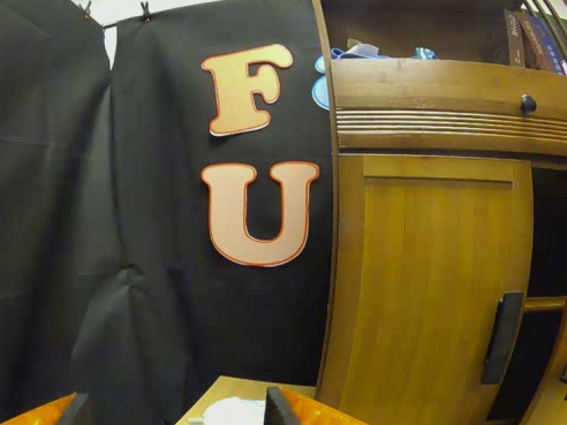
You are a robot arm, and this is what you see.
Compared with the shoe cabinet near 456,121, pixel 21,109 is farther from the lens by twenty-four centimetres.
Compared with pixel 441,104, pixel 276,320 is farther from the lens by fifty-seven centimetres.
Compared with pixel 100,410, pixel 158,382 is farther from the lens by eighteen centimetres.
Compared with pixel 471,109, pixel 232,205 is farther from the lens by fifty-nine centimetres.
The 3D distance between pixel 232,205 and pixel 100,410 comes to eighty-one centimetres.
